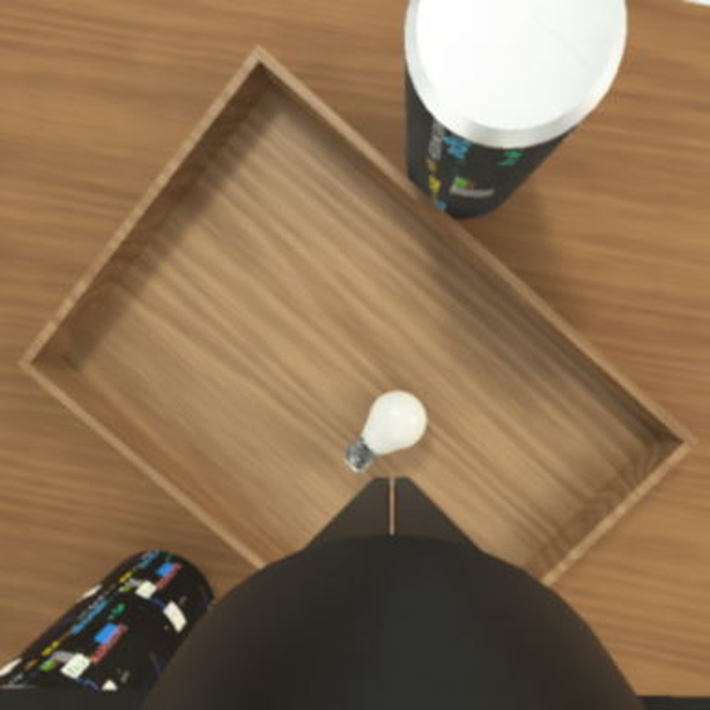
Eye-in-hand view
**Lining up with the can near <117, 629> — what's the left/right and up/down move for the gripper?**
left 13.7 cm, then down 10.1 cm

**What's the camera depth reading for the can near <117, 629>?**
21.9 cm

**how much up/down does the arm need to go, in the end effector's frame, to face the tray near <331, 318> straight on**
up 5.5 cm

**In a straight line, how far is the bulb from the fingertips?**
11.0 cm

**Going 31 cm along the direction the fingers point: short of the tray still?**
no

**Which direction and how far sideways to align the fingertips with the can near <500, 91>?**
right 3.2 cm

